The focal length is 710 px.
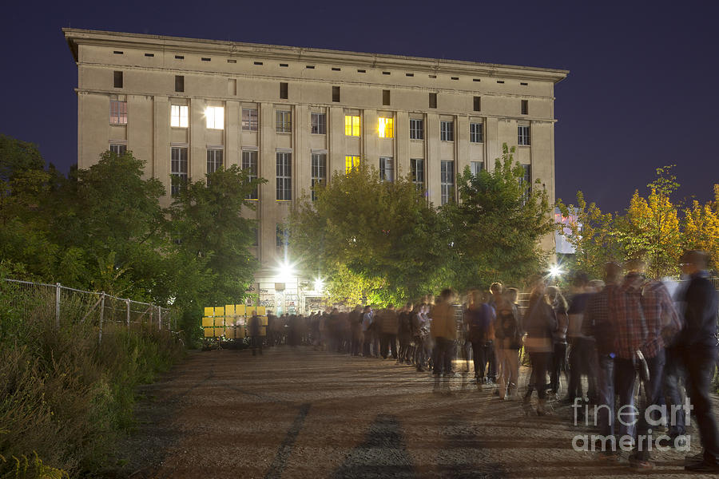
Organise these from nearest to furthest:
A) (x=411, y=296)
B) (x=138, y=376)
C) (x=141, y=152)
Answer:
(x=138, y=376) < (x=411, y=296) < (x=141, y=152)

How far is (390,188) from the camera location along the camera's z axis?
4594 centimetres

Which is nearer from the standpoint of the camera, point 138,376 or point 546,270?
point 138,376

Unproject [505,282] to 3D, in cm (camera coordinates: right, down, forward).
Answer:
(842, 247, 4103)

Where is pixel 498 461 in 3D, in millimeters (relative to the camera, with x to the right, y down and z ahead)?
(1352, 2170, 6934)

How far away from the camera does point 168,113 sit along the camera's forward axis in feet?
185

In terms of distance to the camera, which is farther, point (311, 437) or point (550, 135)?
point (550, 135)

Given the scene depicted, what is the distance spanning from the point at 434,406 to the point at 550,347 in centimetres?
223

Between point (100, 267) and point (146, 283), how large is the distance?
252 cm

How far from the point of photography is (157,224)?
4481 centimetres

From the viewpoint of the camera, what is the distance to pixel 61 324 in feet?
33.9

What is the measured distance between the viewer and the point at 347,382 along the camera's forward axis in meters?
15.2

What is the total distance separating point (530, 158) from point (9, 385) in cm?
6073

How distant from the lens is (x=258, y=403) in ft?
38.4

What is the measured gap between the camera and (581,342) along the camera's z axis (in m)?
10.5

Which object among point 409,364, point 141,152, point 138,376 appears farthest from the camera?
point 141,152

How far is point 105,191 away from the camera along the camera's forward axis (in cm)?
4256

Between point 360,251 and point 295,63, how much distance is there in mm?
24546

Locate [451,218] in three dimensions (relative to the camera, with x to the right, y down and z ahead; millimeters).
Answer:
(5282, -1212, 40688)

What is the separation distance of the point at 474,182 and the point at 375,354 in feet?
62.9

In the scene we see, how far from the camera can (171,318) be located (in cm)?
2877

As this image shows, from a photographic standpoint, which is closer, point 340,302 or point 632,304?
point 632,304

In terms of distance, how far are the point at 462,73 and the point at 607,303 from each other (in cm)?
5784
